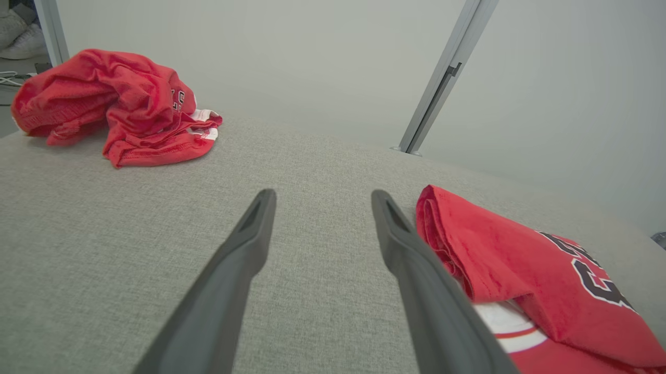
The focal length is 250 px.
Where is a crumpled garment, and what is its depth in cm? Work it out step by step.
Location: (120, 104)
Edge pixels: (103, 155), (137, 54)
Span in the image = √((137 − 103)² + (155 − 54)²) = 107 px
Real span ≈ 11.1 cm
Depth = focal length × real span / span in the image = 250 × 11.1 / 107 = 25.9 cm
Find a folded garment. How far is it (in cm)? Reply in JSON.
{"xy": [521, 265], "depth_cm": 23.3}
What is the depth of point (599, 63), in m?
0.588
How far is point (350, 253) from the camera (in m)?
0.235
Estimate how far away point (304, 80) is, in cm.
67.5
